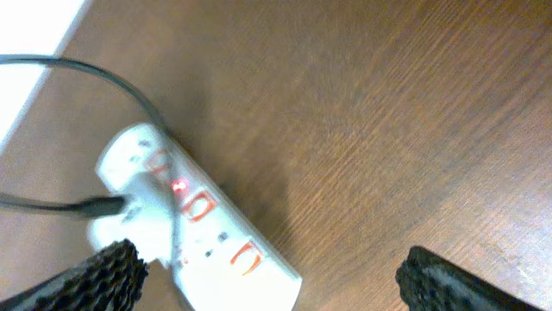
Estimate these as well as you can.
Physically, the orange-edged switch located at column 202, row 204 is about 2.5 cm in length.
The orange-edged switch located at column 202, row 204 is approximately 1.8 cm in width.
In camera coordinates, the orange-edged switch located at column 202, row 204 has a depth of 21.4 cm.
